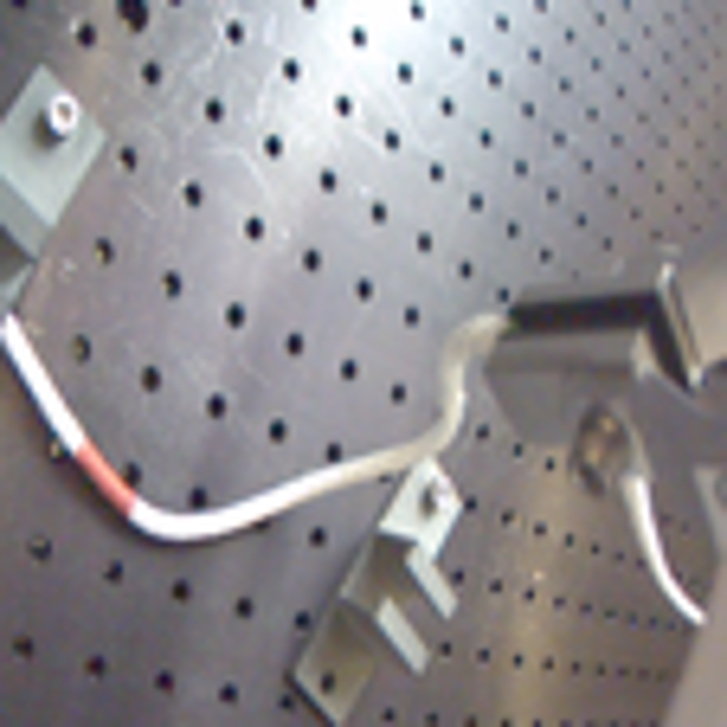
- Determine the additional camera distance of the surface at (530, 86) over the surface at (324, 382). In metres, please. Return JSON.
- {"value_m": 0.070}
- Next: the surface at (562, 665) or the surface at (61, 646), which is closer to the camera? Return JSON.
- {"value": "surface at (61, 646)"}
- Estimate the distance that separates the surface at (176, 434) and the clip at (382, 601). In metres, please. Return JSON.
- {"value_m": 0.085}
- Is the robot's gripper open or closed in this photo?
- It isn't clear from this view whether the gripper is open or closed.
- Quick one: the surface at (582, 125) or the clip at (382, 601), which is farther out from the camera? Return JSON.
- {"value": "surface at (582, 125)"}
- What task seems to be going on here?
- Routing a cable through fixtures
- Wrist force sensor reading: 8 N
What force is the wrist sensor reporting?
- 8 N
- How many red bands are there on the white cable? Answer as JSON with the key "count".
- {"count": 1}
